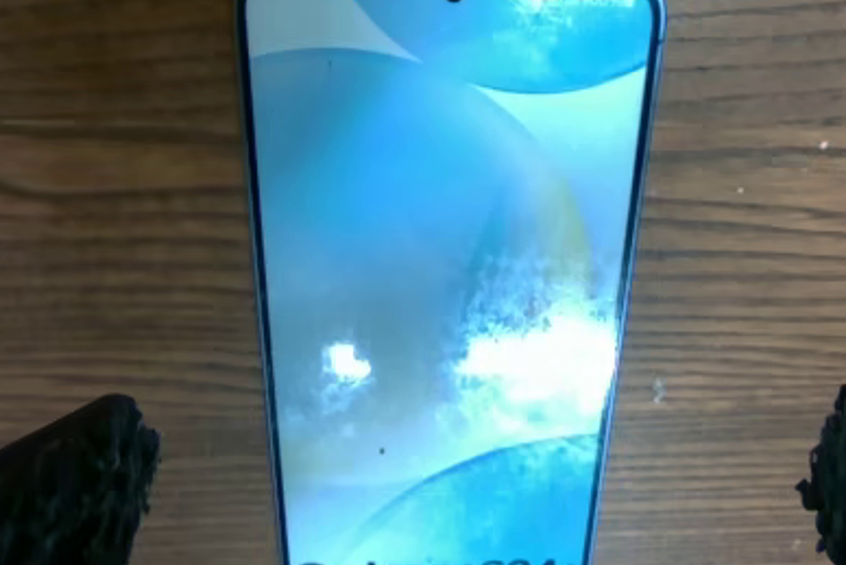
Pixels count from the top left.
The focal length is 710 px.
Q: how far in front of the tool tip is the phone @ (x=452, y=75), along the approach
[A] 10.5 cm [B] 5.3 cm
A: B
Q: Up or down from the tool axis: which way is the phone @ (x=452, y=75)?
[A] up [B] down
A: A
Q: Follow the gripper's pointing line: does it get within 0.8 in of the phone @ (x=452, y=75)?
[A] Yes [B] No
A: B
